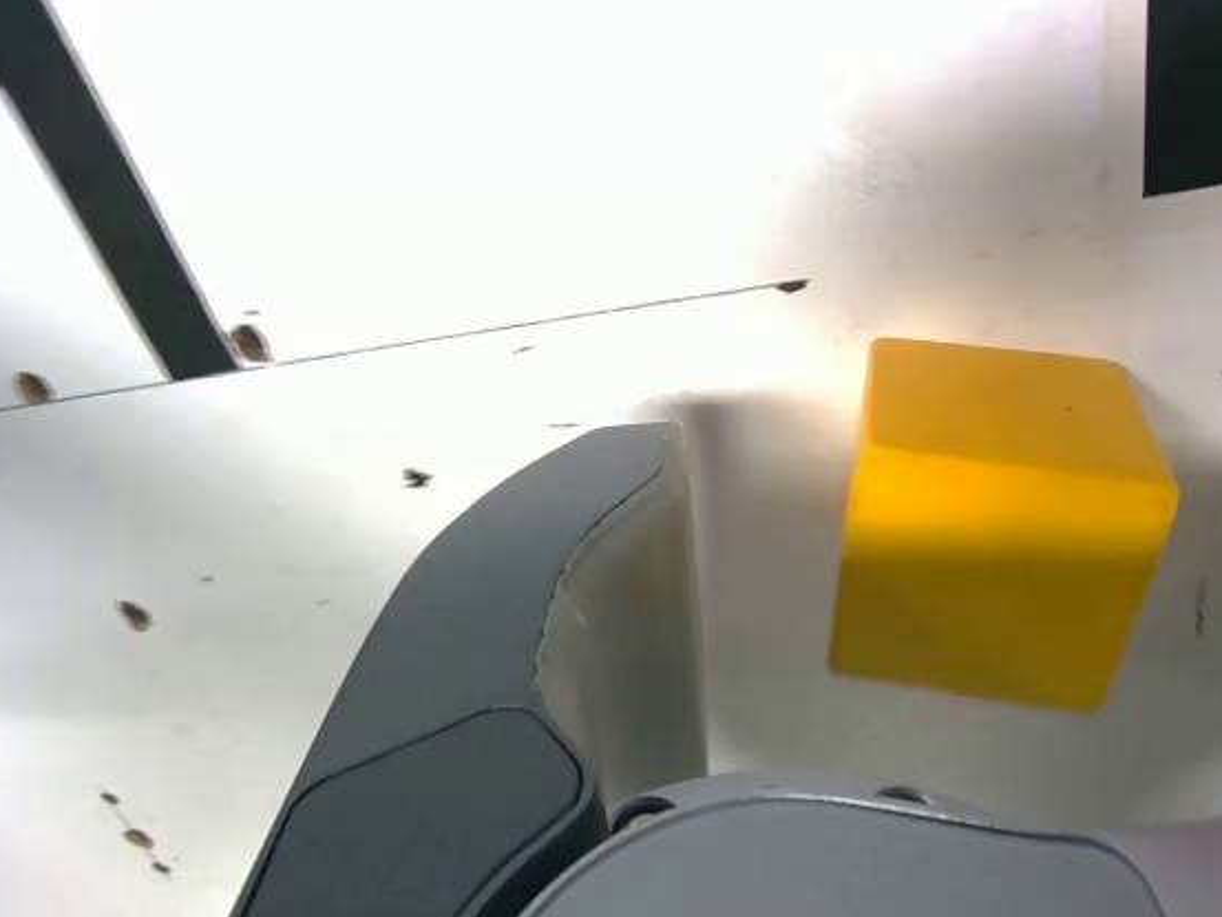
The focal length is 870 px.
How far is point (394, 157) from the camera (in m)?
0.147
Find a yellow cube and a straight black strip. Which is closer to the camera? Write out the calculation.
Yellow cube: pixel (1015, 493), depth ~ 10.9 cm
Straight black strip: pixel (32, 62), depth ~ 15.4 cm
Compare the depths: 10.9 < 15.4
Closer to the camera: yellow cube
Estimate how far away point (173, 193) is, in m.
0.161
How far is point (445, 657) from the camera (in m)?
0.083
